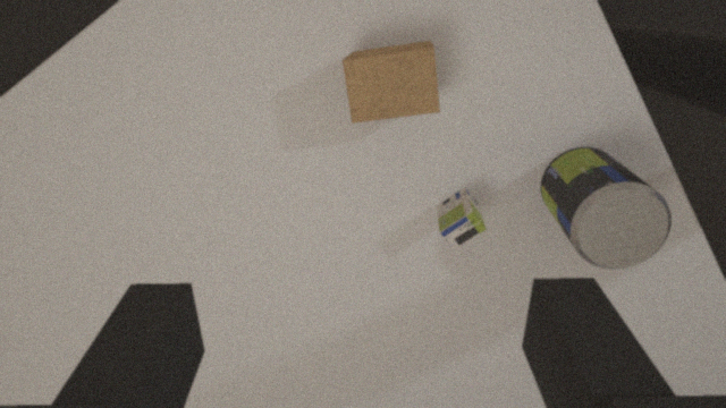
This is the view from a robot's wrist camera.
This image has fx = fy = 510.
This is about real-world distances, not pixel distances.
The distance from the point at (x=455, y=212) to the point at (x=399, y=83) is 13.6 centimeters.
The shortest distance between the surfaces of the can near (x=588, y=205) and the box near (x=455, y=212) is 6.0 centimeters.
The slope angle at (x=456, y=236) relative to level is 0°.
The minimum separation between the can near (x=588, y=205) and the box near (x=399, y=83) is 12.6 centimeters.
